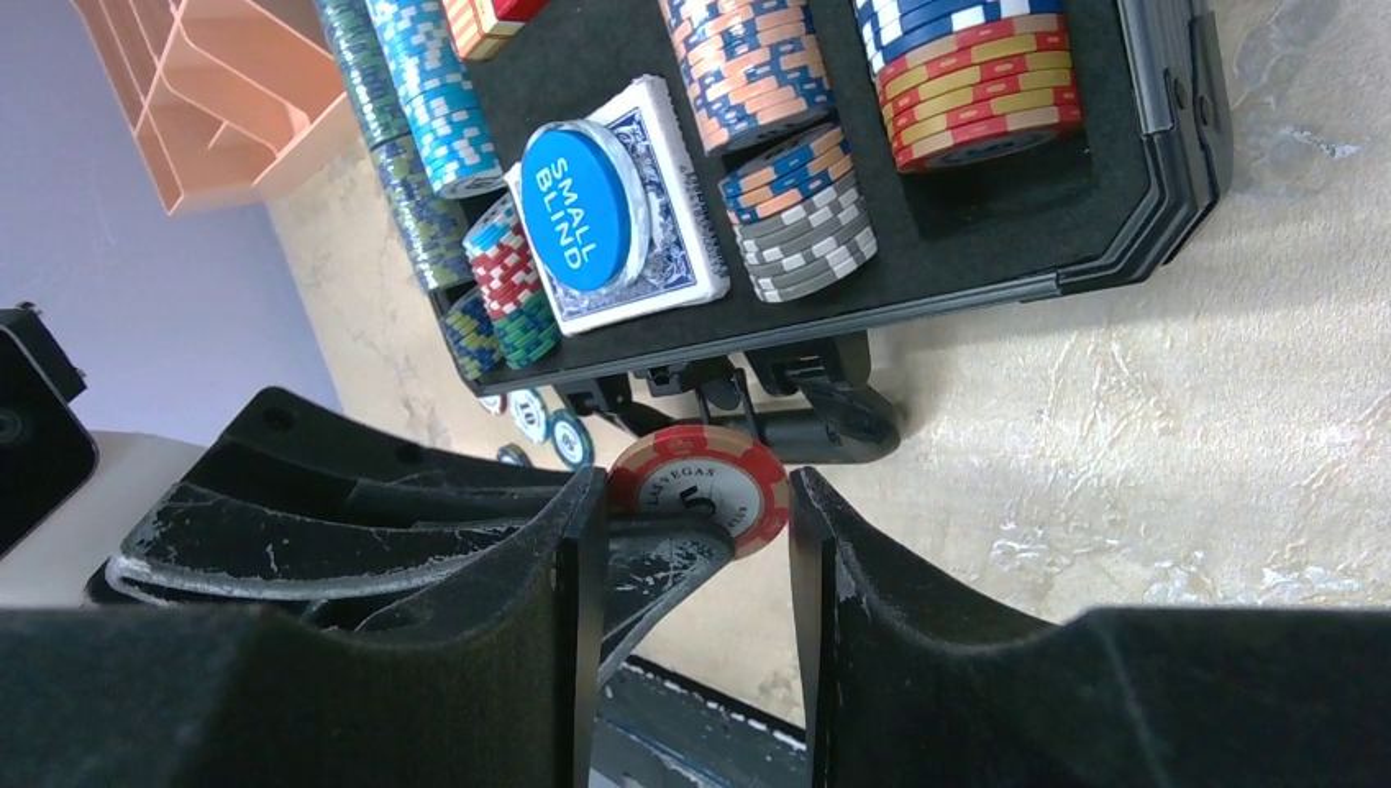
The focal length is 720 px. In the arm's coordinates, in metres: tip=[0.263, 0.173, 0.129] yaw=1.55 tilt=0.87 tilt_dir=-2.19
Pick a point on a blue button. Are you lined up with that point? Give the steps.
Blue button: pixel (571, 187)
Spot straight below the gripper: (700, 478)
Error right in the image ~ -0.096 m
Error up in the image ~ 0.044 m
Image right, in the arm's axes = (cos(yaw), sin(yaw)) = (cos(1.55), sin(1.55)) = (0.021, 1.000)
Image up, in the arm's axes = (-sin(yaw), cos(yaw)) = (-1.000, 0.021)
Move = error right * image right + error up * image up = -0.096 * (0.021, 1.000) + 0.044 * (-1.000, 0.021) = (-0.046, -0.095) m
Target = tip + move = (0.263, 0.173) + (-0.046, -0.095) = (0.217, 0.078) m
Distance to move = sqrt((-0.046)**2 + (-0.095)**2) = 0.106 m
Lined up (within 0.02 m)? 0.106 >= 0.02, so no
